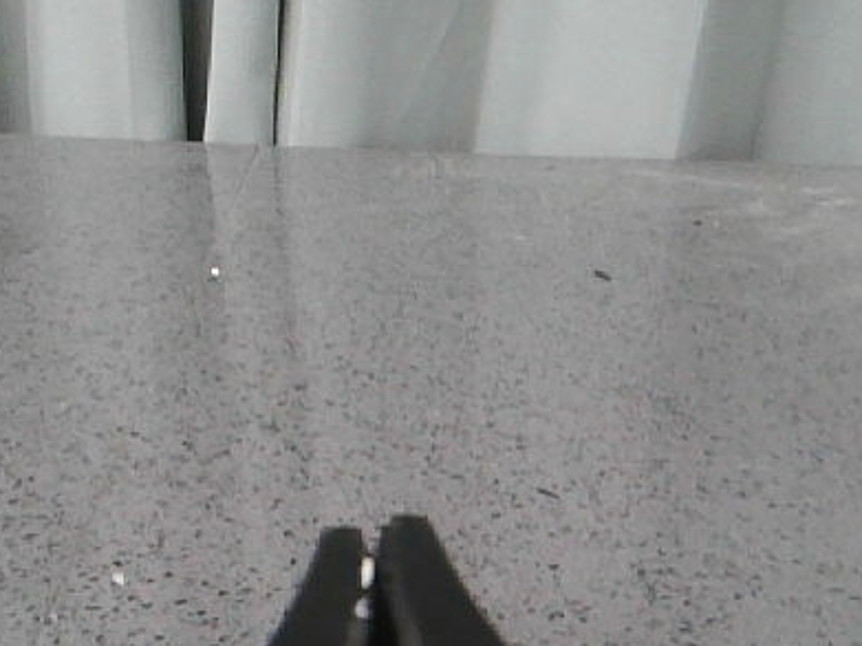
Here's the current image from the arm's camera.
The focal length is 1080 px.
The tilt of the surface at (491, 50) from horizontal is 88°.
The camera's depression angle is 24°.
